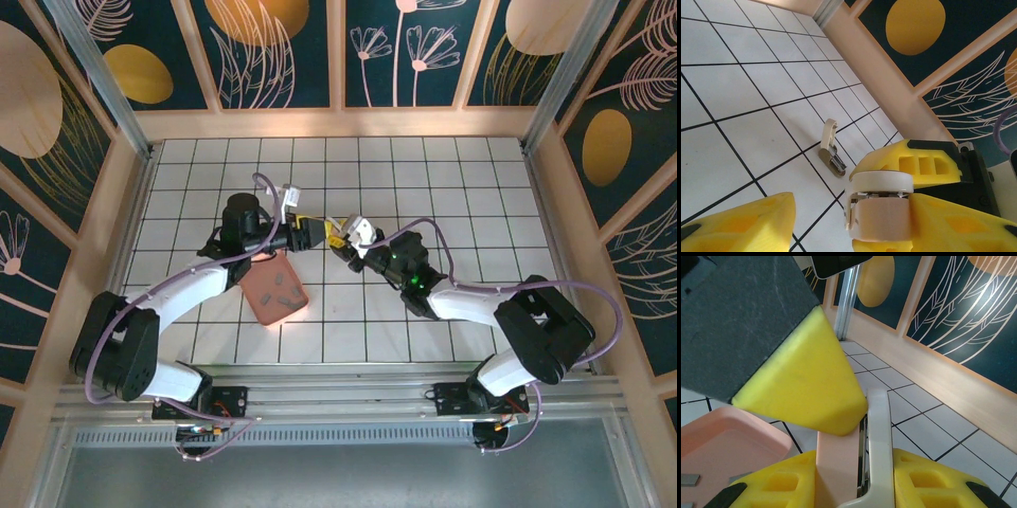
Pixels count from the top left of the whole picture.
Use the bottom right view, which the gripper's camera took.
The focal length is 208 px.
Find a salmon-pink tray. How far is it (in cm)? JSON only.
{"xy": [727, 440], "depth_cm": 30.9}
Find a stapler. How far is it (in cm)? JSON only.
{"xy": [838, 461], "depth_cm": 7.3}
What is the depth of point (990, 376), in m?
0.458
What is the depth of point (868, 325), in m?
0.728
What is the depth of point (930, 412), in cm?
49.7
